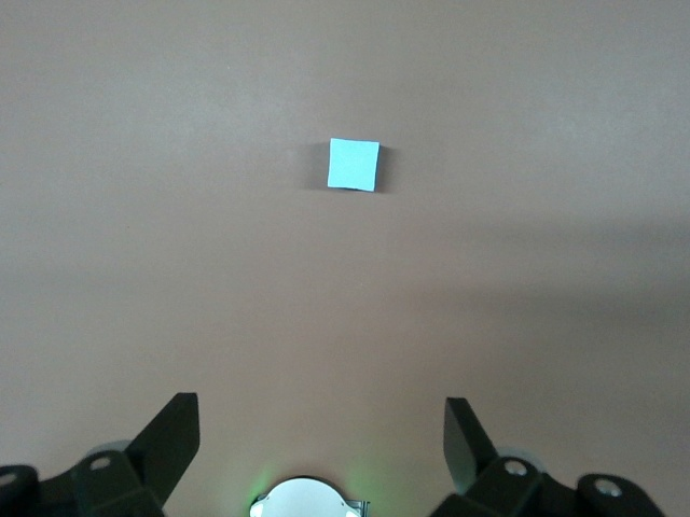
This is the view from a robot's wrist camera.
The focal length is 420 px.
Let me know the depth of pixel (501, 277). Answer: Pixel (501, 277) has a depth from the camera of 59.8 cm.
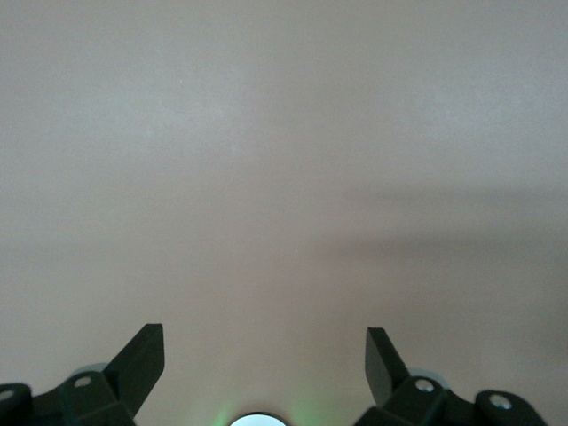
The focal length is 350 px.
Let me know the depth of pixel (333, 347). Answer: Pixel (333, 347) has a depth from the camera of 65.4 cm.
